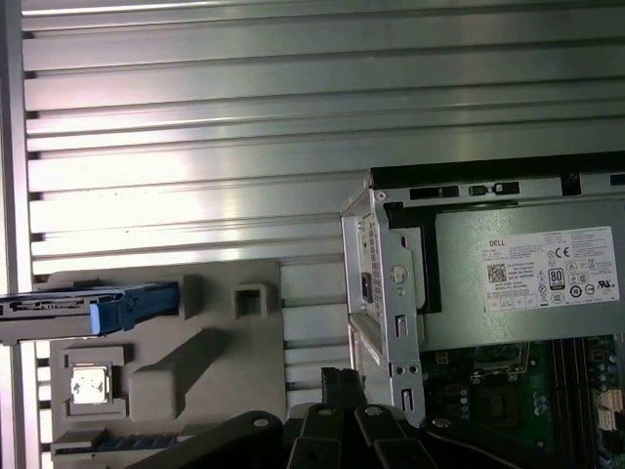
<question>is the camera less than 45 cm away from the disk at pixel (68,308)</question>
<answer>yes</answer>
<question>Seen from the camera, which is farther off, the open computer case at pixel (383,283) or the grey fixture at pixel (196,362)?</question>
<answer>the grey fixture</answer>
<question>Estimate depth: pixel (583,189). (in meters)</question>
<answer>0.209 m</answer>
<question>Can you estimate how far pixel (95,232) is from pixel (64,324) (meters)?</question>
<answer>0.182 m</answer>
